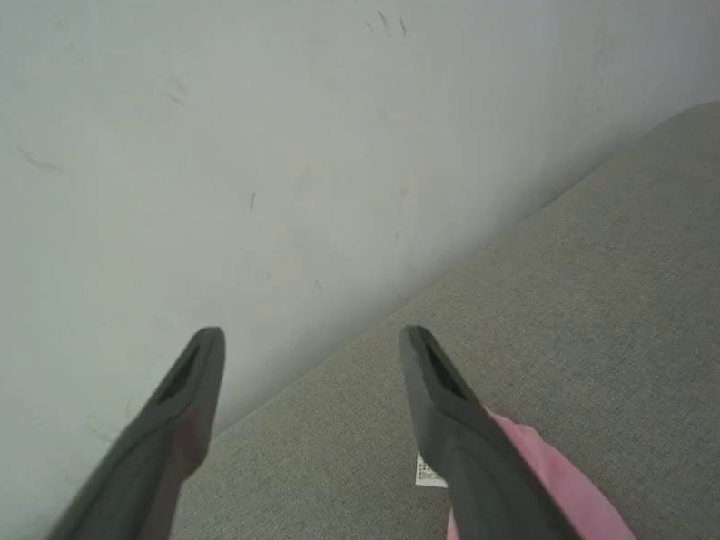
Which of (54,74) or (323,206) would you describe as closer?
(54,74)

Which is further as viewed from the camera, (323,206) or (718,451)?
(323,206)

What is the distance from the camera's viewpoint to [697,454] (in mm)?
281

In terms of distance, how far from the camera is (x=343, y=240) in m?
0.468

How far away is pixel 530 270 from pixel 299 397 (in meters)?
0.252

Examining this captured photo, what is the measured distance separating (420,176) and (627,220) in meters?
0.213

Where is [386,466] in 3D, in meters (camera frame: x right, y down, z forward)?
(0.018, 0.139, 0.318)

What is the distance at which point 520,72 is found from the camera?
1.529ft

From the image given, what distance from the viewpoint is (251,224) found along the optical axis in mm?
402

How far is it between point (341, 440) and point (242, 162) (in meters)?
0.237

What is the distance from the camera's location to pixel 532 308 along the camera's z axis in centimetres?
40.7

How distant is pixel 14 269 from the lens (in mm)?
317

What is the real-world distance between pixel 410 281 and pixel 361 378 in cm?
19.6

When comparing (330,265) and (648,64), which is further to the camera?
(648,64)

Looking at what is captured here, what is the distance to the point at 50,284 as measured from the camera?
0.338m

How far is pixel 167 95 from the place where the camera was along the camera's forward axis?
310mm

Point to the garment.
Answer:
(599, 528)

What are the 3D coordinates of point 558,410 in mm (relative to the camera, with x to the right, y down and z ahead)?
(139, 99, 323)
